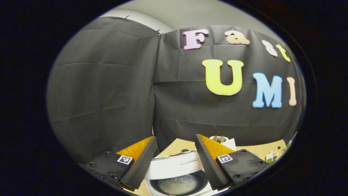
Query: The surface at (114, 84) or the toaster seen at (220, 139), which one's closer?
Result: That's the toaster seen at (220, 139).
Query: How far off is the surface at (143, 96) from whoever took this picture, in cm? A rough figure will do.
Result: Approximately 84 cm.
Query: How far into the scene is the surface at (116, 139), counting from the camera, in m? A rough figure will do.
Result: It's about 0.57 m away.
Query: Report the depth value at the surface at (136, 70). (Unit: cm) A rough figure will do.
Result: Its depth is about 74 cm.
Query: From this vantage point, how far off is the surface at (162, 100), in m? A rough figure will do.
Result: Maybe 0.87 m.
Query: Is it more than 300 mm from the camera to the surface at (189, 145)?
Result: Yes
